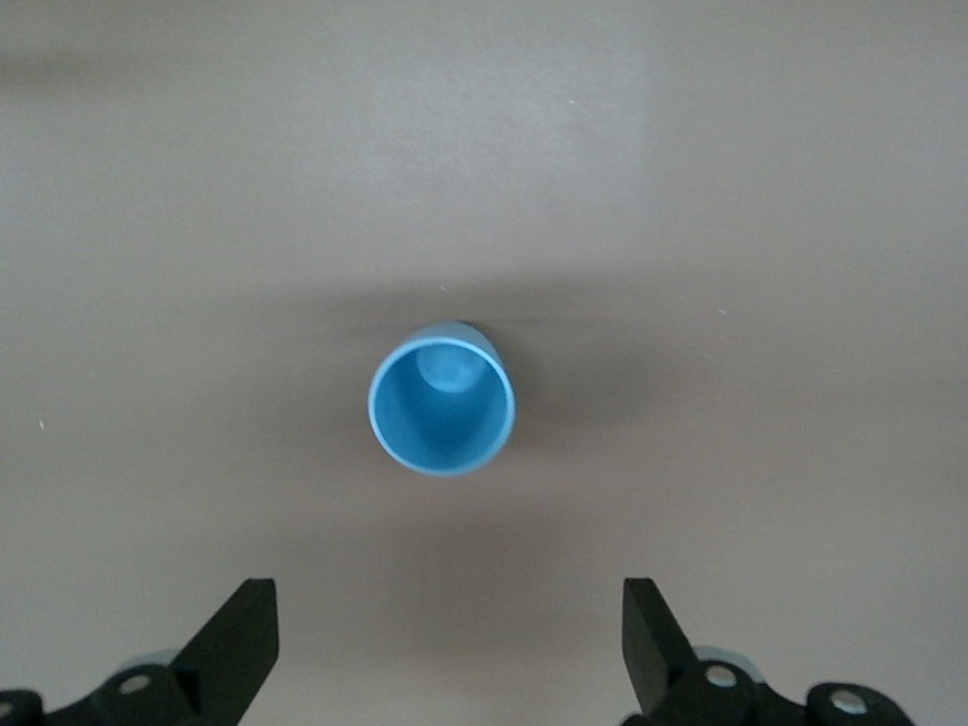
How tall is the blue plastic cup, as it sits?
102 mm

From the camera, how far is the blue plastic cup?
413 mm

